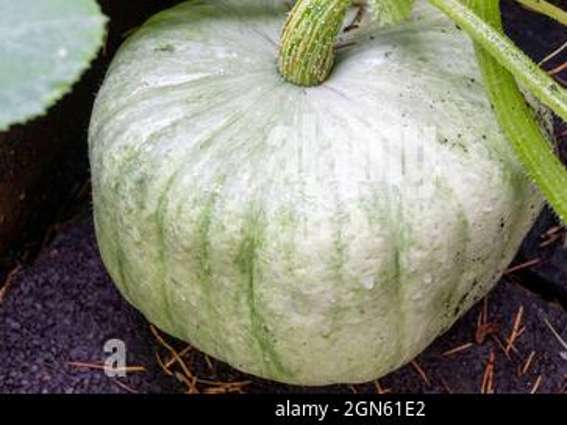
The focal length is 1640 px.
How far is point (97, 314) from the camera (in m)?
1.096
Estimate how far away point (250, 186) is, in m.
0.920
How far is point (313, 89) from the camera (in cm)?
96.3
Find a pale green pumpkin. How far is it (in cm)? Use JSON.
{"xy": [303, 188], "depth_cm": 91.4}
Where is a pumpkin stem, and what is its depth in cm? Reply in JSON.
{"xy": [317, 22], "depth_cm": 93.6}
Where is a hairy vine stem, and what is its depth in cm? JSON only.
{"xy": [552, 167], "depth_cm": 92.5}
